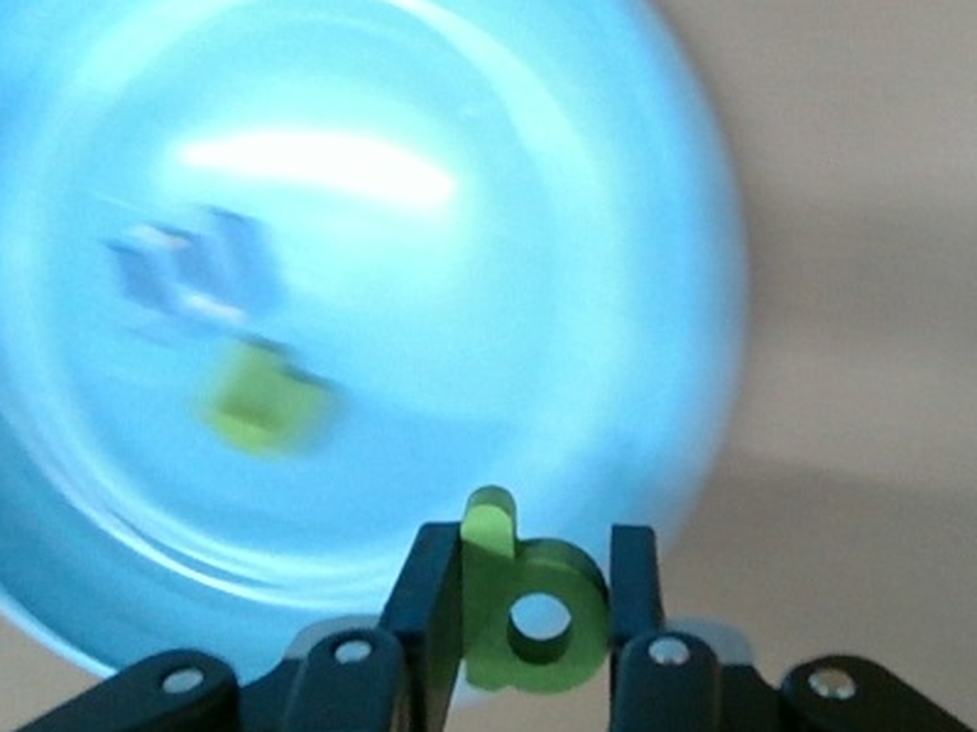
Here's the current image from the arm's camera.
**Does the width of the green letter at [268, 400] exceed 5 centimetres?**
nope

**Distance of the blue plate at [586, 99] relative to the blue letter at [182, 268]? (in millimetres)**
approximately 105 millimetres

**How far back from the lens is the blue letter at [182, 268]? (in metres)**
approximately 0.225 metres

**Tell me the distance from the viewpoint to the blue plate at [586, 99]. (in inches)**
approximately 8.1 inches

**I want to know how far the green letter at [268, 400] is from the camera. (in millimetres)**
approximately 223 millimetres

